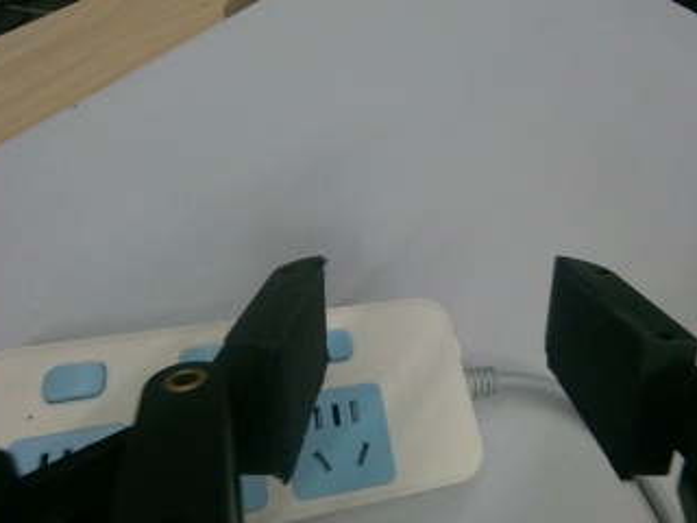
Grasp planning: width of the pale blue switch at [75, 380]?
0.5 in
